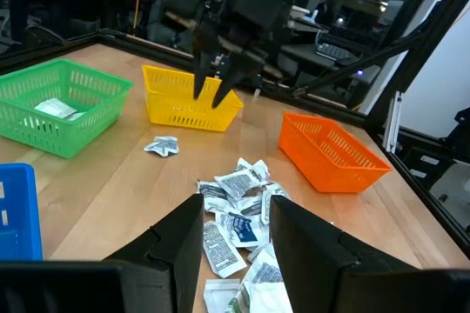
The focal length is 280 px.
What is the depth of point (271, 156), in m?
0.450
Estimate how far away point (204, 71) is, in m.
0.342
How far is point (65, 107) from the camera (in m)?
0.371
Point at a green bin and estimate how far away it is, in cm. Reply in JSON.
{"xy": [92, 90], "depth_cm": 40.4}
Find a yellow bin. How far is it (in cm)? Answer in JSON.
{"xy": [175, 109], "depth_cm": 41.6}
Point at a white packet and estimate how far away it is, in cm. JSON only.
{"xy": [227, 263], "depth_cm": 24.2}
